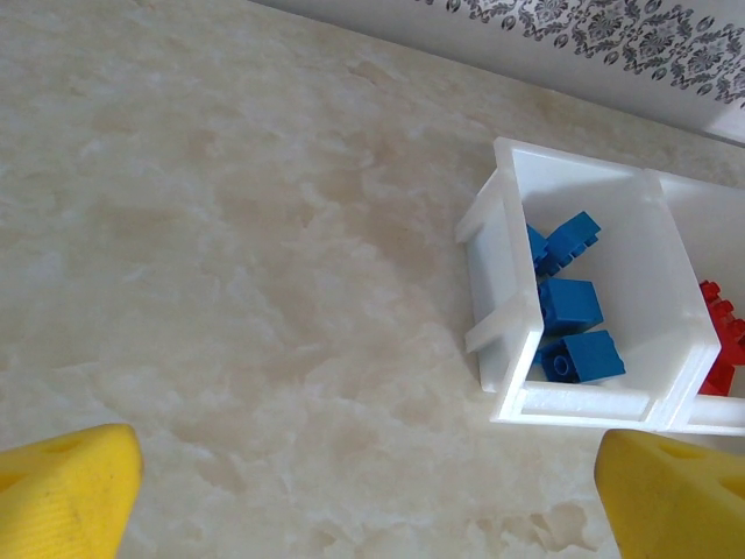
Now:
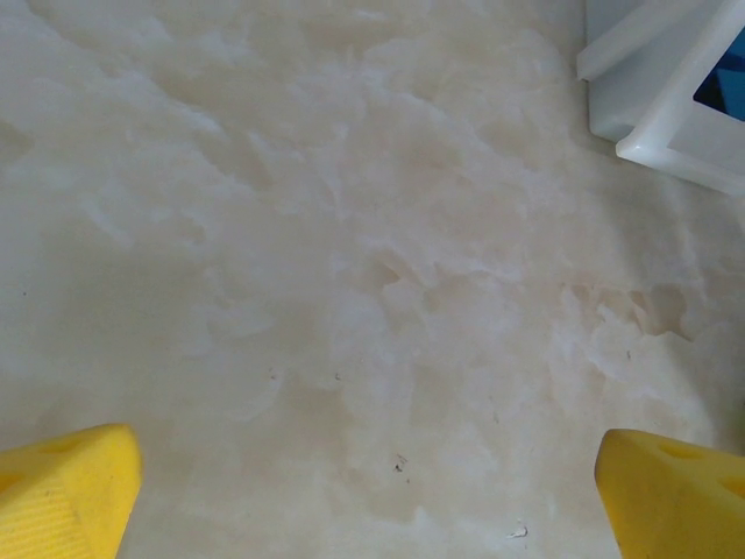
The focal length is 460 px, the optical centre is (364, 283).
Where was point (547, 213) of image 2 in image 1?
[450, 464]
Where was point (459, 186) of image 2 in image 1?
[377, 458]
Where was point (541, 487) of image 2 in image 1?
out of view
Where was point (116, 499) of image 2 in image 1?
on the gripper
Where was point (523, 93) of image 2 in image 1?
[425, 372]
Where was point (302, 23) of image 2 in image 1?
[262, 366]
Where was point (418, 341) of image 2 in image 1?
out of view
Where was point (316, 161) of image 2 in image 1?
[273, 462]
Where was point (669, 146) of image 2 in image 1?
[523, 412]
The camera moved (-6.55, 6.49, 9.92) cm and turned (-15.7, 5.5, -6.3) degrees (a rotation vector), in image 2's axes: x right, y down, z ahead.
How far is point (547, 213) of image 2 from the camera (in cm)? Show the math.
Same point in image 1: (450, 464)
Lens distortion: small
With the camera's turn undone = (450, 464) rotated by (15.7, -5.5, 6.3) degrees = (389, 334)
Disparity in x = 389 - 547 = -158 px
Pixels from centre = 389 - 364 = 25 px
Depth = (focal length · move right - pixels from centre · move ahead) / disparity = (460 · (-6.55) - 25 · 9.92) / (-158) = (-3013 - 248) / (-158) = -3261 / (-158) = 20.6 cm
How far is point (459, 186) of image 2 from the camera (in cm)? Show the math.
Same point in image 1: (377, 458)
Lens distortion: small
With the camera's turn undone = (377, 458) rotated by (15.7, -5.5, 6.3) degrees = (322, 323)
Disparity in x = 322 - 459 = -137 px
Pixels from centre = 322 - 364 = -42 px
Depth = (focal length · move right - pixels from centre · move ahead) / disparity = (460 · (-6.55) - (-42) · 9.92) / (-137) = (-3013 - (-416.64)) / (-137) = -2596.36 / (-137) = 19.0 cm
